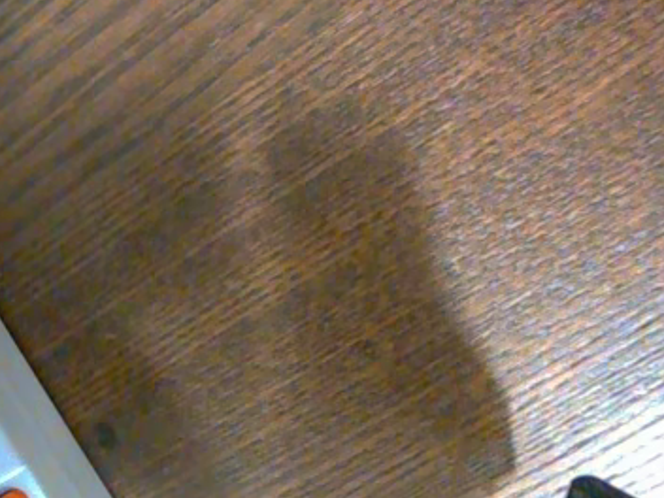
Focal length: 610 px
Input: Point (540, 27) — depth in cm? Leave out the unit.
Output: 11.0
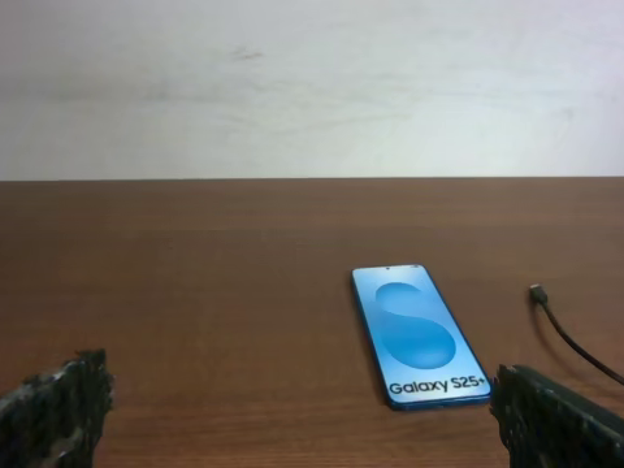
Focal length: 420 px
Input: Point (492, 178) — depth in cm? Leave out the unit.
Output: 63.7
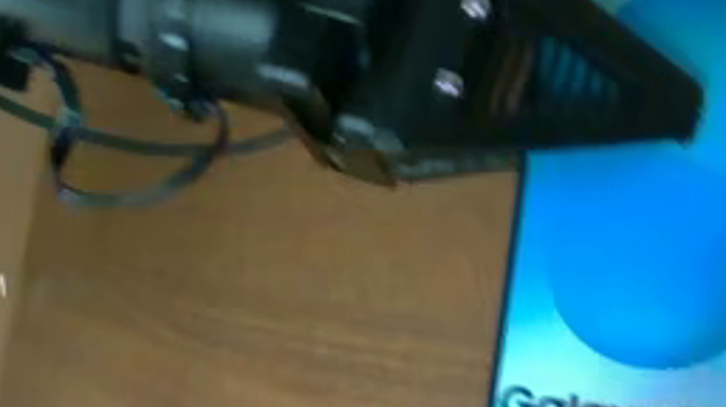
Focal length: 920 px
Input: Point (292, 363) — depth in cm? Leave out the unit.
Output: 44.5
